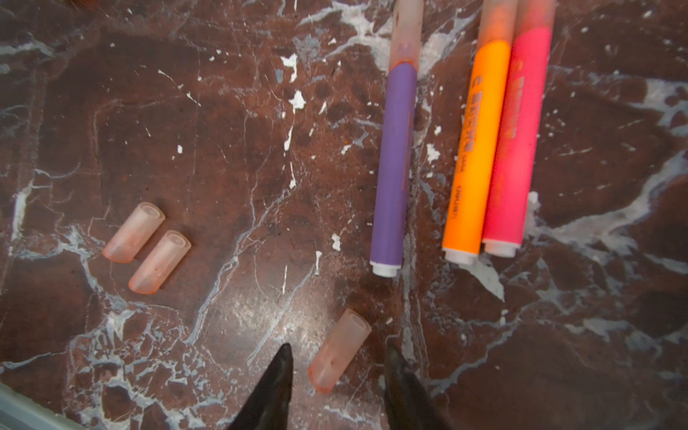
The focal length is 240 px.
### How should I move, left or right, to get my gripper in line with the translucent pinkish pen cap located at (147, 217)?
left

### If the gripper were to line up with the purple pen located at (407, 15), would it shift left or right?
right

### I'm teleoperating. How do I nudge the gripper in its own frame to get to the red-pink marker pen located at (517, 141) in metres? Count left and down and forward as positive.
-0.083, -0.067, 0.049

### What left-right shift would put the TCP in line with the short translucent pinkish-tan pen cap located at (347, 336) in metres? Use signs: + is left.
-0.007

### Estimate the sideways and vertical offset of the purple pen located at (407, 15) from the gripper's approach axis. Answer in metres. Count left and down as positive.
-0.039, -0.118

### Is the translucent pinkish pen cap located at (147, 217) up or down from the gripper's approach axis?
up

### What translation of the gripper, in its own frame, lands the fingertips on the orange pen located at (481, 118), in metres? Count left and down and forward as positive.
-0.069, -0.075, 0.057

